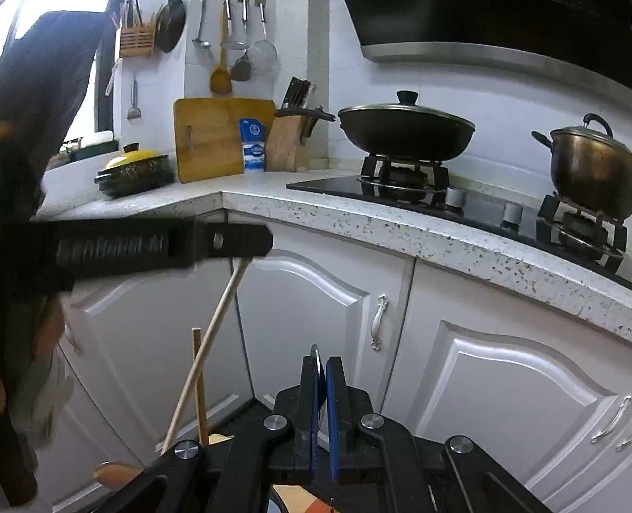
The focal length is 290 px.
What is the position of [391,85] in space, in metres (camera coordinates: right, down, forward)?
(0.254, -0.598, 0.830)

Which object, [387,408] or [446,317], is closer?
[446,317]

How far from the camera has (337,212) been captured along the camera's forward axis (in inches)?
16.38

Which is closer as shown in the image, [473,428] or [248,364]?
[473,428]

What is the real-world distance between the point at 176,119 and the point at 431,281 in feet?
2.666

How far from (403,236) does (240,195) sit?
34.4 cm

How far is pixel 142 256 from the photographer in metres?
0.066

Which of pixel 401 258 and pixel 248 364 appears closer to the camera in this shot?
pixel 401 258

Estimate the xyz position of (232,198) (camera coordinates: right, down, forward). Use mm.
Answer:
(-173, -125, 574)

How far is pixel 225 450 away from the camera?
0.063m

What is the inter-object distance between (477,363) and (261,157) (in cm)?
85.8

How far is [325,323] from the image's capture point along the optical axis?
1.749ft

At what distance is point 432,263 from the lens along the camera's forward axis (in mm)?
365

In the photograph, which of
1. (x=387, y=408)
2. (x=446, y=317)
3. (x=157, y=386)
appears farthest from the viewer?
(x=157, y=386)

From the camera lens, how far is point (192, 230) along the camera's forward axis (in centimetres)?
8.3

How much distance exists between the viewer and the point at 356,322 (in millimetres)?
482

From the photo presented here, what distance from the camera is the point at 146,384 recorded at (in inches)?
21.94

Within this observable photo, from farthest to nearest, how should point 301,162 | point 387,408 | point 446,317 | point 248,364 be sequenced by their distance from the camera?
point 301,162 > point 248,364 > point 387,408 > point 446,317

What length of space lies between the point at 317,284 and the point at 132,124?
3.003ft

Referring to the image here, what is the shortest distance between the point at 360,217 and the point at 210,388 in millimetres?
675

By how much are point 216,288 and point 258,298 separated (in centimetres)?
11.5

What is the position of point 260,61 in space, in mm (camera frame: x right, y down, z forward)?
(-199, -728, 855)

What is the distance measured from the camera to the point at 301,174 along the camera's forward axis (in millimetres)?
839
